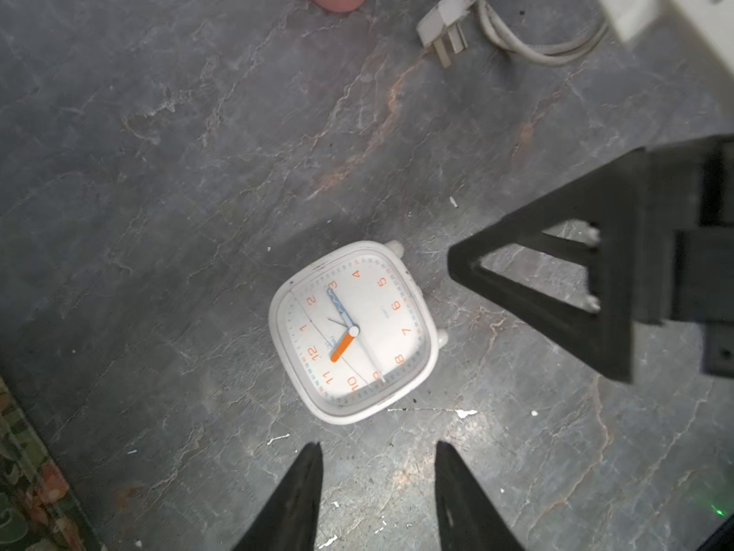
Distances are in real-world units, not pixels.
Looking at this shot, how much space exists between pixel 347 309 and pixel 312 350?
3.1cm

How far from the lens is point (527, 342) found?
23.4cm

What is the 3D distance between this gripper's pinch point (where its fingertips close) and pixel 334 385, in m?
0.091

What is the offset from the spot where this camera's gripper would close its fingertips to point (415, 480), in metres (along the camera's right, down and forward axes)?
(0.031, 0.086, 0.123)

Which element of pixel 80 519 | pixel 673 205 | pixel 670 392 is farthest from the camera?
pixel 670 392

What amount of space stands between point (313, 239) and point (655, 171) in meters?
0.188

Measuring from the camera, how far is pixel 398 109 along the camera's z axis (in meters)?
0.243

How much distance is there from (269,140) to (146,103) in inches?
3.40

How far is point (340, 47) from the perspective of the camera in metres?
0.243

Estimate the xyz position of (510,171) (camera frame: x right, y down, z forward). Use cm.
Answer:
(11.8, -7.9, 24.7)

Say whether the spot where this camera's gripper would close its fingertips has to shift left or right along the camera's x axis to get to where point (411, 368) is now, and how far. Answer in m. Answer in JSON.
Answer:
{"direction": "right", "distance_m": 0.023}

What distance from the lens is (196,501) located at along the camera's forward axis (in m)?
0.205

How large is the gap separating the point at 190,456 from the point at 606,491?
30.6 centimetres

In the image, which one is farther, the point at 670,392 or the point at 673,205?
the point at 670,392

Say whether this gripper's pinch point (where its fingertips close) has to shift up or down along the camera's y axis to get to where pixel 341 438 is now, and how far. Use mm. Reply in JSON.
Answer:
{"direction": "down", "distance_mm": 56}

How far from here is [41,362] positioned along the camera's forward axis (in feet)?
0.675

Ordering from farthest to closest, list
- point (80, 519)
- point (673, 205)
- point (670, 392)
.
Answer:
point (670, 392) > point (80, 519) > point (673, 205)

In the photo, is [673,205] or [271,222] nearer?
[673,205]

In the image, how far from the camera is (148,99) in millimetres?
226

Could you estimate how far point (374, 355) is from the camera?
18.8cm

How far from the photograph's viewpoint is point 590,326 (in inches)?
4.08

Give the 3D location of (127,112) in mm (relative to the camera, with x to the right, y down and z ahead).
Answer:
(-167, -107, 223)

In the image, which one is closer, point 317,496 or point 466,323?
point 317,496

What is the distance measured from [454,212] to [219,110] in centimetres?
18.8

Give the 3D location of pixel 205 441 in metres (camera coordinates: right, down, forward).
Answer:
(-0.107, 0.103, 0.209)

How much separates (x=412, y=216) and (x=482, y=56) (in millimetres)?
144

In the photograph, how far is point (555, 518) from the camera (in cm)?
22.4
